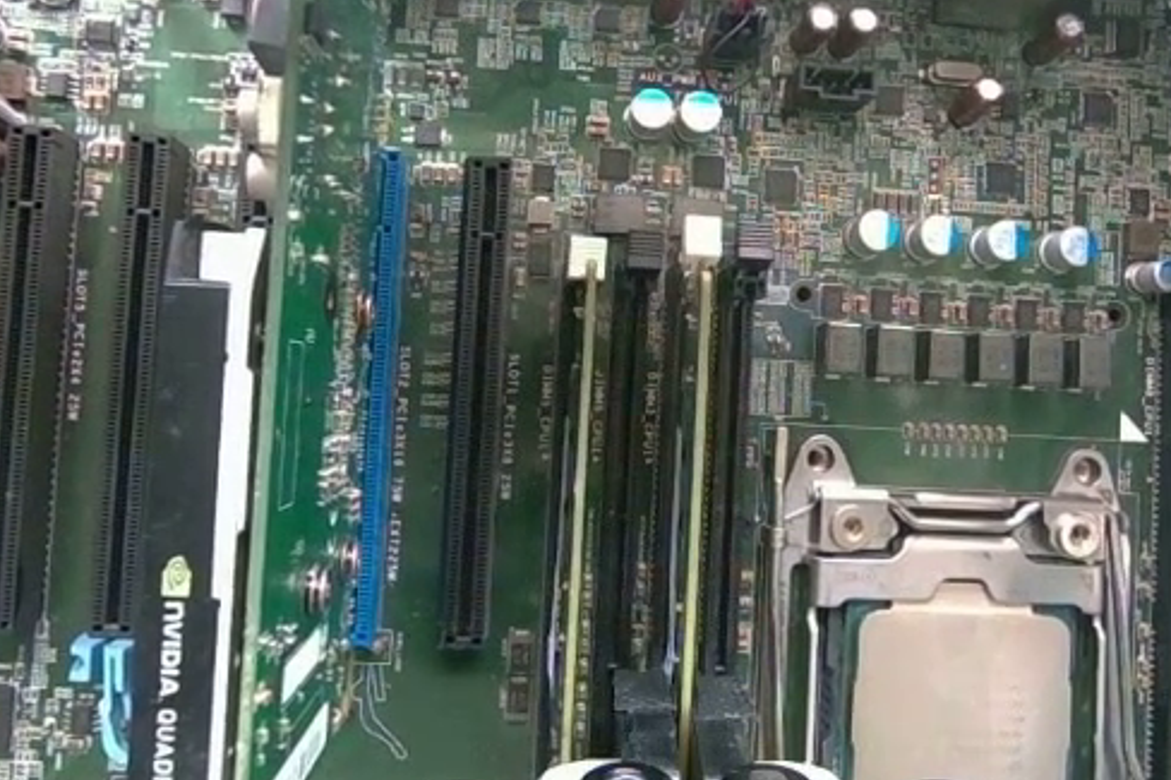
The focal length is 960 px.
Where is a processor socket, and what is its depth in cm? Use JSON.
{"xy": [961, 675], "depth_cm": 18.2}
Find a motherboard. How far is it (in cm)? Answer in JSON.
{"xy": [481, 51], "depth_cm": 18.6}
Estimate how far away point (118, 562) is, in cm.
17.0
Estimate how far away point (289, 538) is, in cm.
12.0
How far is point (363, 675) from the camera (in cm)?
17.9
